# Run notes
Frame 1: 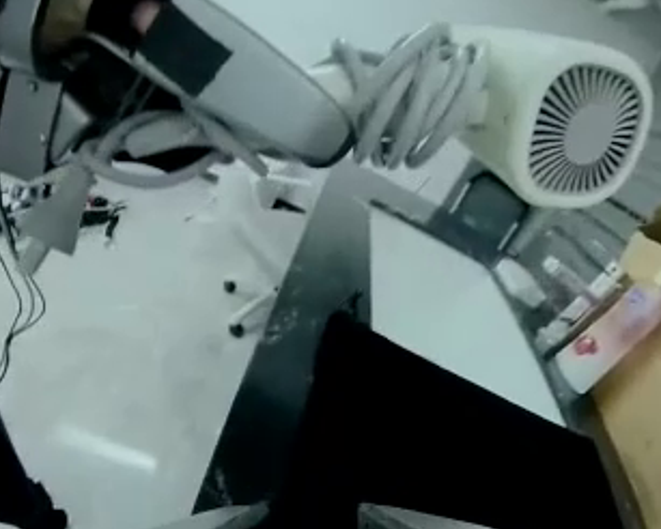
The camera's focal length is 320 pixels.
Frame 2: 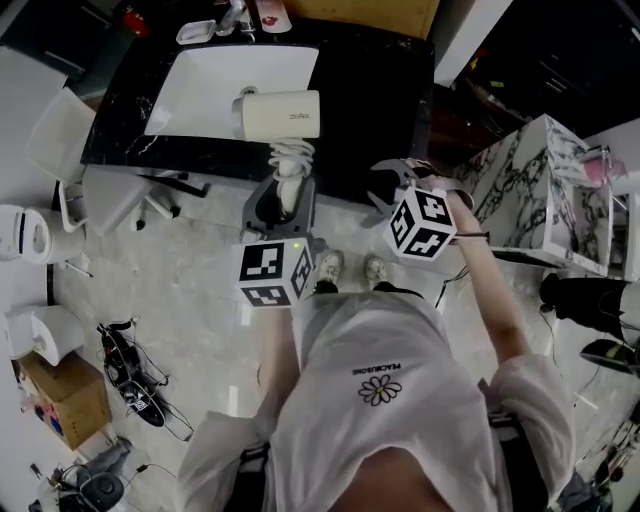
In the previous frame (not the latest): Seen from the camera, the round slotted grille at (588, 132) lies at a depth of 135 mm.
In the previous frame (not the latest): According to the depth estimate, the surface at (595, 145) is 137 mm from the camera.
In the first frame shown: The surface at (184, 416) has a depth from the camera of 942 mm.
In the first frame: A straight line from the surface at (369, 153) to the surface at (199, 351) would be 1229 mm long.
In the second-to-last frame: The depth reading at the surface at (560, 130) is 134 mm.
